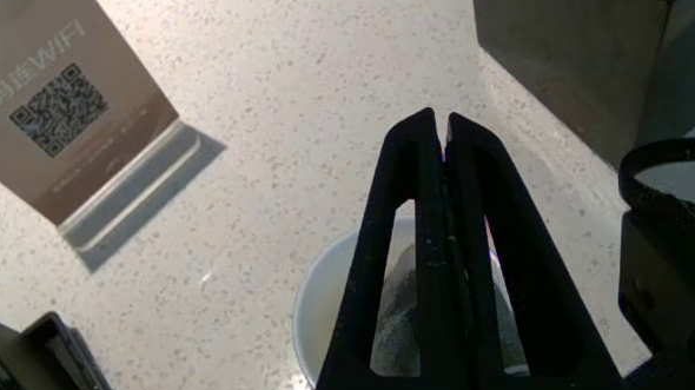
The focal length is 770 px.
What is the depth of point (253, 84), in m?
0.493
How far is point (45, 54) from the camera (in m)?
0.382
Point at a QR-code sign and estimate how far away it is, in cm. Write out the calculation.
Pixel: (52, 118)
Edges: (30, 138), (91, 85)
Apparent size = sqrt((91 - 30)^2 + (138 - 85)^2) = 81 px
Actual size: about 4.2 cm
Distance from the camera = focal length * actual size / apparent size = 770 * 4.2 / 81 = 39.9 cm
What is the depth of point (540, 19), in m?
0.386
